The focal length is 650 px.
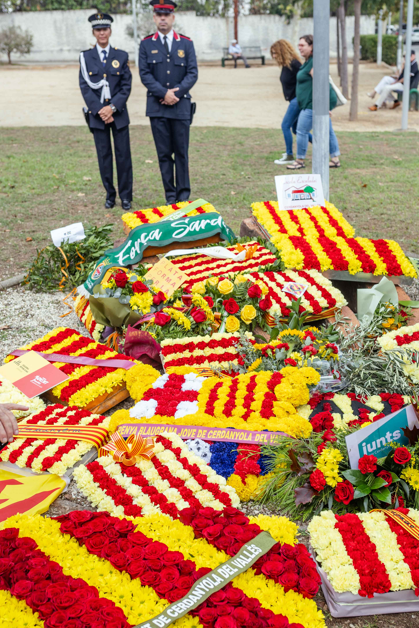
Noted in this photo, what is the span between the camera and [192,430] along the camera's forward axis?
352 centimetres

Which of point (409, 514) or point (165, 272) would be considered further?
point (165, 272)

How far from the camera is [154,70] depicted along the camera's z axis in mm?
8632

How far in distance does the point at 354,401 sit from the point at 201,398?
34.6 inches

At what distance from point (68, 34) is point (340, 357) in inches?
1599

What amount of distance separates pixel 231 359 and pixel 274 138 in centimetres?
1011

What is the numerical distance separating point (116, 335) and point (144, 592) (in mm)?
2584

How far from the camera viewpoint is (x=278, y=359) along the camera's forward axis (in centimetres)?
405

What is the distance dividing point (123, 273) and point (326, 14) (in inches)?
132

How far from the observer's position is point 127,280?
16.3ft

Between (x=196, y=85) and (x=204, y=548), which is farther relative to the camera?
(x=196, y=85)

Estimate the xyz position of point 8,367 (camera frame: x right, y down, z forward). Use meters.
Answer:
(-1.29, 0.35, 4.22)

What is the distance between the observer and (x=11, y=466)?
3.44m

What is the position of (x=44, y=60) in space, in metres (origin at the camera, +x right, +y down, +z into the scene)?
(-9.20, -14.14, 37.84)

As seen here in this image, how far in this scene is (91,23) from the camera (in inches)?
304

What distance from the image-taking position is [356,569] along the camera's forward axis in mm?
2519

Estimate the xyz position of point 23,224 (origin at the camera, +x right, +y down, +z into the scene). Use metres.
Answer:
(-2.26, -1.08, 8.11)

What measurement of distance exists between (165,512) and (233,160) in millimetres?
9056

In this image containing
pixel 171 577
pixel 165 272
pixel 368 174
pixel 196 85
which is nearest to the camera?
pixel 171 577

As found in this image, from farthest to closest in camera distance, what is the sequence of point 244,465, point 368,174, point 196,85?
point 196,85 → point 368,174 → point 244,465

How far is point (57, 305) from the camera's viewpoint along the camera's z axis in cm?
575

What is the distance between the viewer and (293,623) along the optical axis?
228cm

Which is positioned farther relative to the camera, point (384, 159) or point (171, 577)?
point (384, 159)
